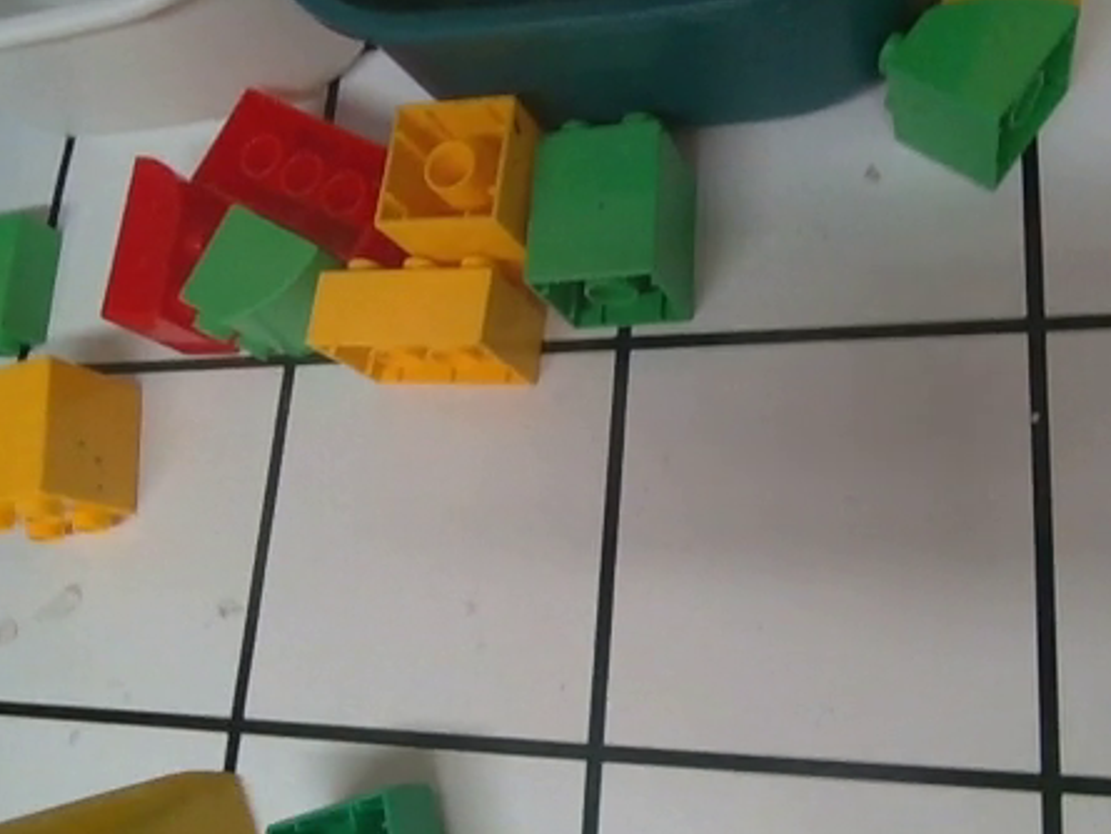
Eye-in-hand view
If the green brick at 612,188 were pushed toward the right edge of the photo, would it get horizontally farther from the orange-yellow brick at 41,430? Yes.
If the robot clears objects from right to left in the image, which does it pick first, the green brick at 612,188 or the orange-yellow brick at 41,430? The green brick.
